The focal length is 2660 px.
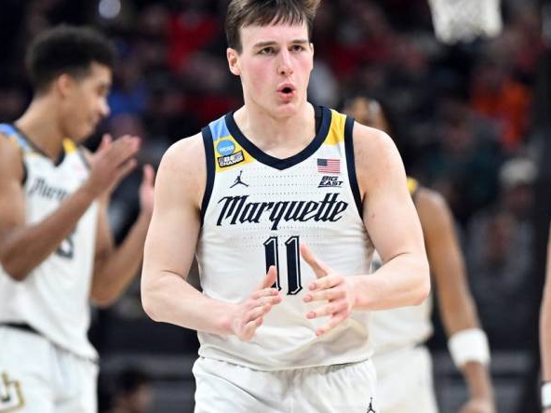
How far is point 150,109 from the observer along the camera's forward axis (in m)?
30.7

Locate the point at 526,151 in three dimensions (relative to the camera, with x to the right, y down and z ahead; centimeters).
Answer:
(281, -62, 2968)

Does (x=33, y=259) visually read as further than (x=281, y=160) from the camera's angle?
Yes

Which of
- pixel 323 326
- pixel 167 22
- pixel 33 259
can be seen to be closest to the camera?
pixel 323 326

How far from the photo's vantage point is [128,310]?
25.8 m

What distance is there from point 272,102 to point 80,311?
456 centimetres

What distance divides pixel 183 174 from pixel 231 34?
22.5 inches

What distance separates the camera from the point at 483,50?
110 feet

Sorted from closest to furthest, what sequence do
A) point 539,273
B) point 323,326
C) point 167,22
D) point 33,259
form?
1. point 323,326
2. point 33,259
3. point 539,273
4. point 167,22

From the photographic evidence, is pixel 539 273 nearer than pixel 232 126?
No

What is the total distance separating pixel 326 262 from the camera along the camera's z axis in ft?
31.7

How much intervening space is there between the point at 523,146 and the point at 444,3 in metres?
7.22

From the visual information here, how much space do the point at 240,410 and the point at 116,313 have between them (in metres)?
16.3

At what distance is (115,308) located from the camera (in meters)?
25.8

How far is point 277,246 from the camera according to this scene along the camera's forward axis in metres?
9.63

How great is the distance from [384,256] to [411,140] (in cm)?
2046

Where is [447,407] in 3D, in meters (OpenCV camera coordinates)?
(1.56, 1.83, 24.10)

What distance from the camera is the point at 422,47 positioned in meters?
34.5

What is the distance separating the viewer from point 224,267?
385 inches

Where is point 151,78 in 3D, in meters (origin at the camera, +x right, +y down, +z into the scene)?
(-1.47, -1.51, 31.43)

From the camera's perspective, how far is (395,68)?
32771mm

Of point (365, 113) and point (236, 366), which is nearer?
point (236, 366)

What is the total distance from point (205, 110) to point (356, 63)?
3511mm
